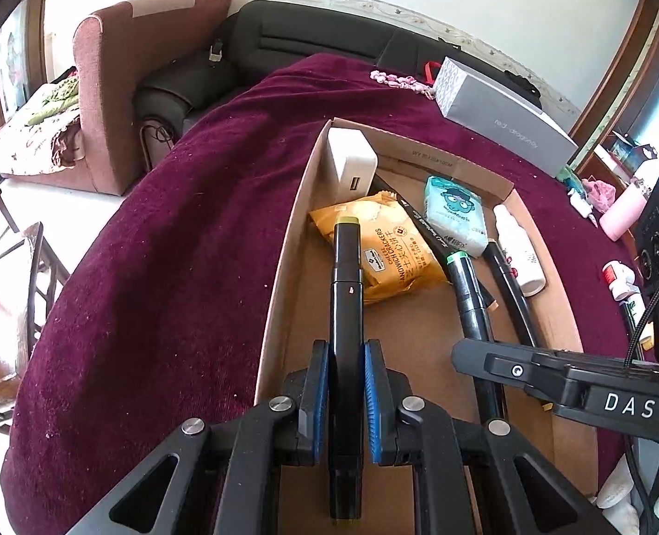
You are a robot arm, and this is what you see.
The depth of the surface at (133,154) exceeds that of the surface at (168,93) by 16 centimeters.
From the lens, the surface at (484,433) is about 6 centimeters away.
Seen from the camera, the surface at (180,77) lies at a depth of 85 centimeters.
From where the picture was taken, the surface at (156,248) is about 14 centimeters away.
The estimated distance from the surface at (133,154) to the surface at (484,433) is 142 centimeters.
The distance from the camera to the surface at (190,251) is 15 centimeters.
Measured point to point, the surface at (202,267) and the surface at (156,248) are 3 centimeters apart.
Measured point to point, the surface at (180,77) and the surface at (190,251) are 117 centimeters apart.
